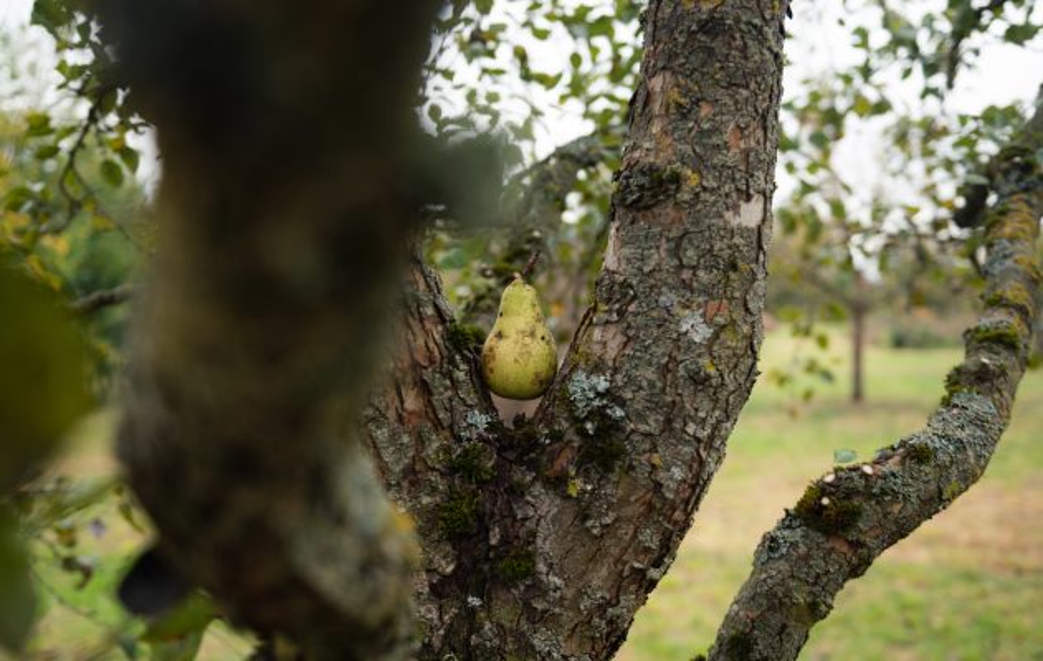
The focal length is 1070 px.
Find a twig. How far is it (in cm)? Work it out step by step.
Location: (103, 299)
Edge pixels: (70, 308), (136, 288)
Size in the image = sqrt((136 - 70)**2 + (308 - 288)**2) = 69 px
Physical size ~ 7.1 cm
Distance = focal length * physical size / size in the image = 1070 * 7.1 / 69 = 110.1 cm
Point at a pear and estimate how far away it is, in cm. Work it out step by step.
Location: (519, 346)
Edge pixels: (518, 399), (521, 276)
Size in the image = sqrt((521 - 518)**2 + (399 - 276)**2) = 123 px
Physical size ~ 10.9 cm
Distance = focal length * physical size / size in the image = 1070 * 10.9 / 123 = 94.8 cm
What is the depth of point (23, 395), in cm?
43.8
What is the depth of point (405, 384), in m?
0.852
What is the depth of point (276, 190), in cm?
44.8
